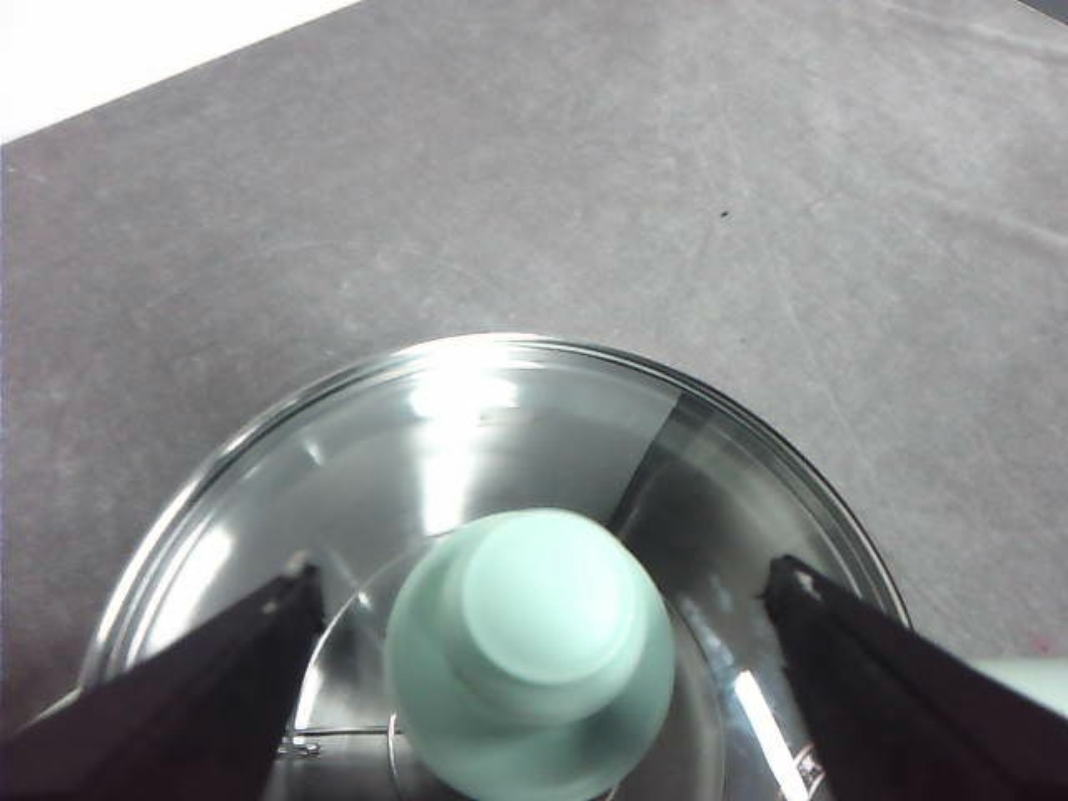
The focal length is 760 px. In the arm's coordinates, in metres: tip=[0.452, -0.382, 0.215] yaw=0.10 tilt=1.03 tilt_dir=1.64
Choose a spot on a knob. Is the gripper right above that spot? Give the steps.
Knob: at (531, 644)
Going straight down, the gripper lands at: (552, 583)
Gap right in the picture ≈ -0.003 m
Gap up in the picture ≈ -0.014 m
Picture right, in the arm's axes = (cos(yaw), sin(yaw)) = (cos(0.10), sin(0.10)) = (0.995, 0.100)
Picture up, in the arm's axes = (-sin(yaw), cos(yaw)) = (-0.100, 0.995)
Move = gap right · picture right + gap up · picture up = -0.003 · (0.995, 0.100) + (-0.014) · (-0.100, 0.995) = (-0.002, -0.014) m
New position = tip + move = (0.452, -0.382) + (-0.002, -0.014) = (0.450, -0.396) m
Distance to move = √((-0.002)² + (-0.014)²) = 0.014 m
Lined up (within 0.02 m)? 0.014 < 0.02, so yes
